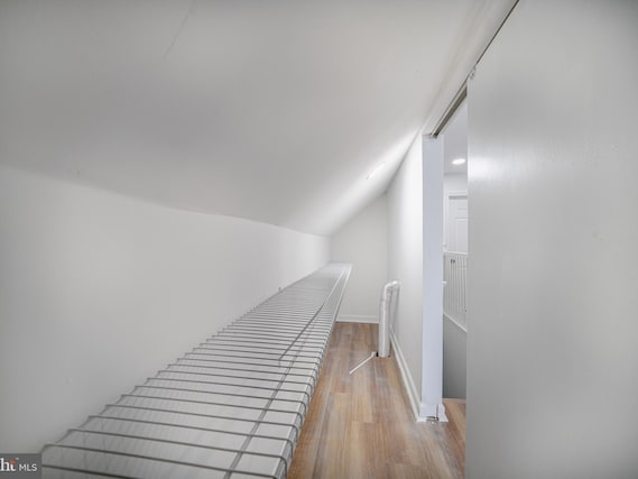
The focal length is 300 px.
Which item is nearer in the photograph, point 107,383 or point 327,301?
point 107,383

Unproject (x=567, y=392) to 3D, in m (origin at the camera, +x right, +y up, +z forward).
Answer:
(0.51, -0.31, 0.60)

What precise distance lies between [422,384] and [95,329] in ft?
7.28

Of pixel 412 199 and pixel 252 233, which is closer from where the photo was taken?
pixel 252 233

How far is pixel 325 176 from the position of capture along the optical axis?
1.61 m

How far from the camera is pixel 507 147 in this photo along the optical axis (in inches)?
34.6

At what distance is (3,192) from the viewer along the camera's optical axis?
1.42ft

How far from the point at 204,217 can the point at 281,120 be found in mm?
432

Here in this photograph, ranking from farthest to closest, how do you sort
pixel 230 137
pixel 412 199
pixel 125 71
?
pixel 412 199, pixel 230 137, pixel 125 71

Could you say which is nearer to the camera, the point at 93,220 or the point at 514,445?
the point at 93,220

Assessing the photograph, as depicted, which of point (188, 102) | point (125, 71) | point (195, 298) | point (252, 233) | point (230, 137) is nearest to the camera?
point (125, 71)

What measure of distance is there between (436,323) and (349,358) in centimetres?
164

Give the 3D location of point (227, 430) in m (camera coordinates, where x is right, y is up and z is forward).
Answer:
(-0.17, -0.36, 0.56)

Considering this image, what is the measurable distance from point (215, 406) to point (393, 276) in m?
3.75

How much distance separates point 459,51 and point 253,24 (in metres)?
0.92

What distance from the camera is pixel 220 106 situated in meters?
0.62

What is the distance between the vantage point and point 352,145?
1435mm

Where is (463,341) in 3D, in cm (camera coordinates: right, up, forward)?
(160, -112, 327)

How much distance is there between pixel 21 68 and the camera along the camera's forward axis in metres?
0.36

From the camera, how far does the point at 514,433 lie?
810 mm

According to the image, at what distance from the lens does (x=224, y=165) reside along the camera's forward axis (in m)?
0.85

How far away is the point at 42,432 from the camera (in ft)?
1.64

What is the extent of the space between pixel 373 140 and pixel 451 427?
2.08 m
